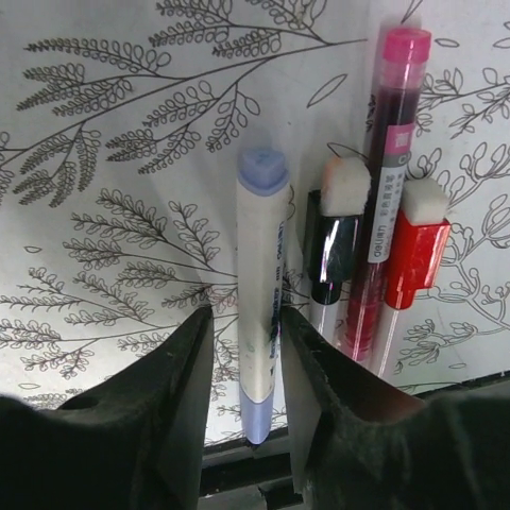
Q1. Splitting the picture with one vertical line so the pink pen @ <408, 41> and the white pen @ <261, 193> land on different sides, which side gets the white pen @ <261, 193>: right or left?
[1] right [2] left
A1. [2]

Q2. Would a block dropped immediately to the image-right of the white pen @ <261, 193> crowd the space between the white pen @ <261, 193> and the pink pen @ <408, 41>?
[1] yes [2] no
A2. [1]

